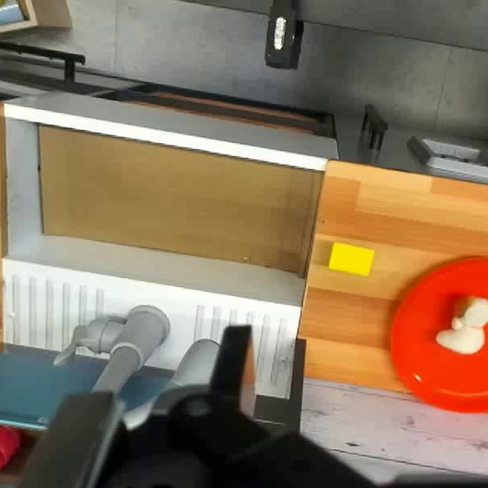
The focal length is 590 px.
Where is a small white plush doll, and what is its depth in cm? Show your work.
Position in the image: (462, 338)
Edge pixels: (454, 351), (481, 298)
Apparent size = sqrt((481 - 454)^2 + (351 - 298)^2) = 59 px
Physical size ≈ 6.5 cm
Depth = focal length * physical size / apparent size = 590 * 6.5 / 59 = 65.0 cm
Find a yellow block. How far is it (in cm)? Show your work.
Position in the image: (350, 257)
Edge pixels: (330, 255), (371, 263)
Apparent size = sqrt((371 - 330)^2 + (263 - 255)^2) = 42 px
Physical size ≈ 4.3 cm
Depth = focal length * physical size / apparent size = 590 * 4.3 / 42 = 60.4 cm
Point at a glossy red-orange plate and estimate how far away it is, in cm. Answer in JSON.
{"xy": [476, 383], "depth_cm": 67.0}
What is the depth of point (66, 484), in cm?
8.7
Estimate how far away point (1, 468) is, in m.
0.59
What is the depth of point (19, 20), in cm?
101.4
